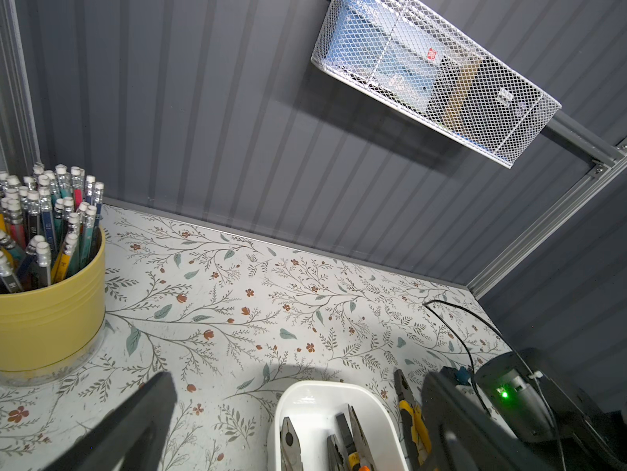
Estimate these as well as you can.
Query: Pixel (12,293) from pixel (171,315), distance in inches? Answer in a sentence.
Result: The distance separating pixel (12,293) and pixel (171,315) is roughly 8.4 inches.
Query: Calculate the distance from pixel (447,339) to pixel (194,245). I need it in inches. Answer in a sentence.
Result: Taking depth into account, pixel (447,339) and pixel (194,245) are 23.7 inches apart.
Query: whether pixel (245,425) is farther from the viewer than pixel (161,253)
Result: No.
